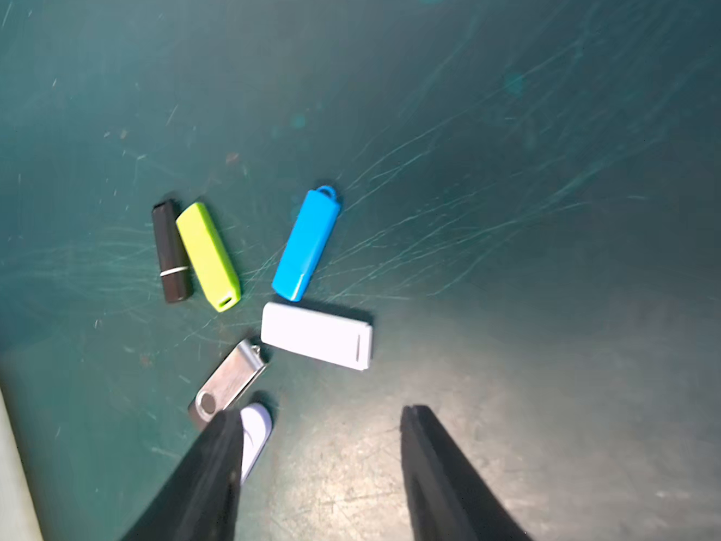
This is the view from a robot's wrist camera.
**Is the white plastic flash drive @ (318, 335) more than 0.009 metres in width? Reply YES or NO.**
YES

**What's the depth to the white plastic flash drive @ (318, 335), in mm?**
181 millimetres

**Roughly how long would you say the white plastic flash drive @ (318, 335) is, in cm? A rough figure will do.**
6 centimetres

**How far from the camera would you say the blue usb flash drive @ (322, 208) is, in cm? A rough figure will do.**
18 centimetres

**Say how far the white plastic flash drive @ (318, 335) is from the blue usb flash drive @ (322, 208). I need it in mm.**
58 millimetres

